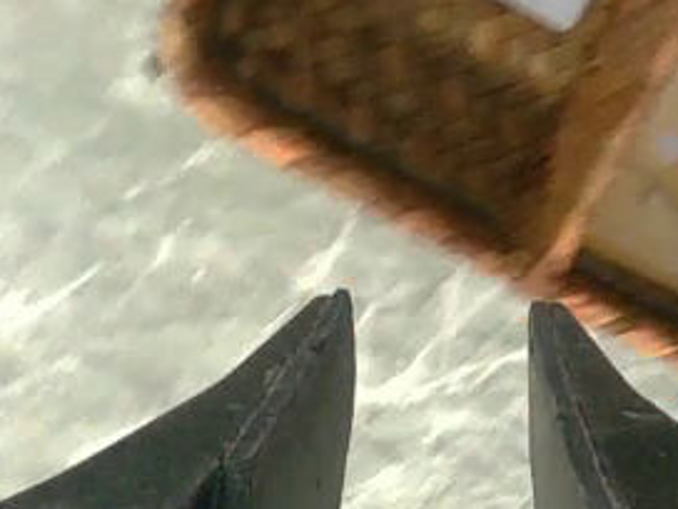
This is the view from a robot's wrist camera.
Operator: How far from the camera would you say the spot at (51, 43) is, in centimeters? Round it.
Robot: Approximately 30 cm.
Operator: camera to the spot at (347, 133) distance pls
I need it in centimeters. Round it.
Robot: It's 30 cm away.
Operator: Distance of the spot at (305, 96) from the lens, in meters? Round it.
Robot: It's roughly 0.30 m from the lens.
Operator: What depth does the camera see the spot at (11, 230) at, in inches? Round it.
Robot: It's about 12 in away.
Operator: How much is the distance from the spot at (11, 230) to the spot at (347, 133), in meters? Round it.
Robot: That's roughly 0.10 m.
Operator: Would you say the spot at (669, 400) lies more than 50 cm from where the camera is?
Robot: no
